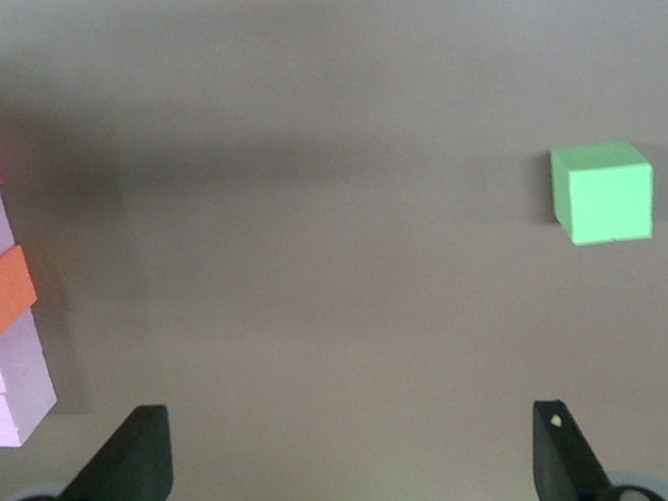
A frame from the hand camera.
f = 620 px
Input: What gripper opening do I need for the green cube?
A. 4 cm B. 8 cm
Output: B
